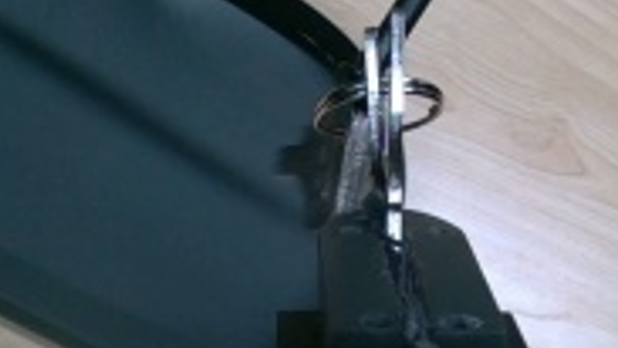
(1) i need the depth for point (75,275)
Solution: 280 millimeters
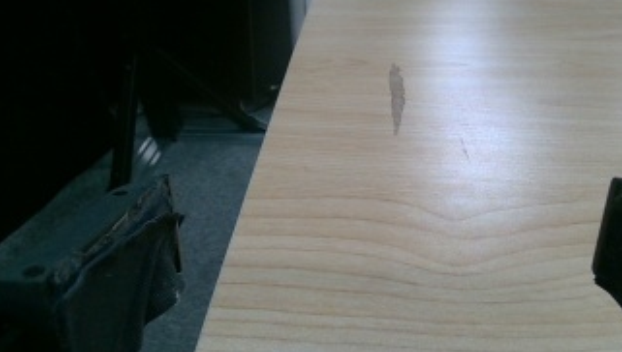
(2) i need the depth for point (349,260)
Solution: 172 millimeters
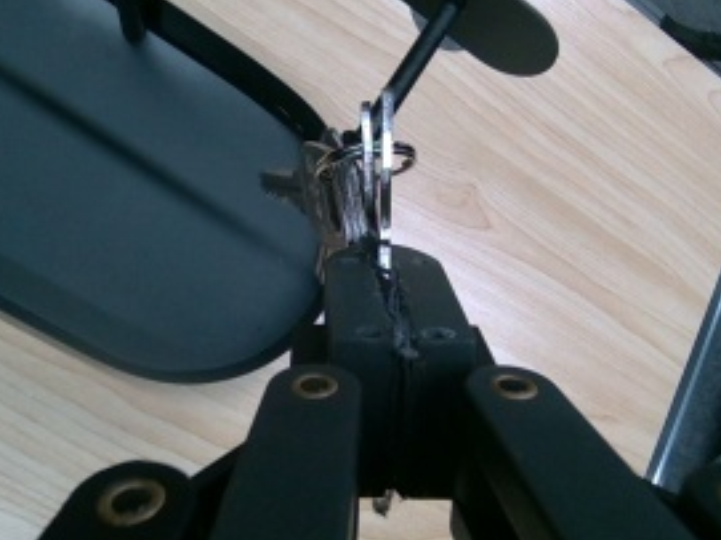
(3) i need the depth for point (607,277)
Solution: 365 millimeters
